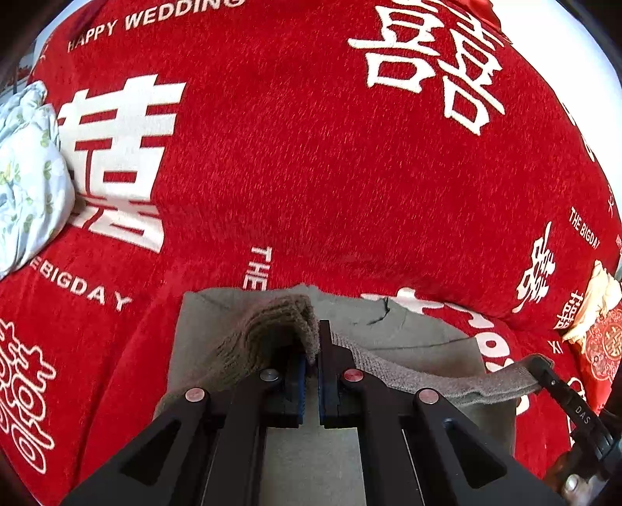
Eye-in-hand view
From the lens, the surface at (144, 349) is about 22.2 cm away.
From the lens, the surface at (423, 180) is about 27.8 cm away.
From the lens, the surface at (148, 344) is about 22.7 cm away.
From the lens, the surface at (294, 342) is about 10.1 cm away.
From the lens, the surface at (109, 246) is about 29.2 cm away.
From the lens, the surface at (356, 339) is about 30.0 cm away.
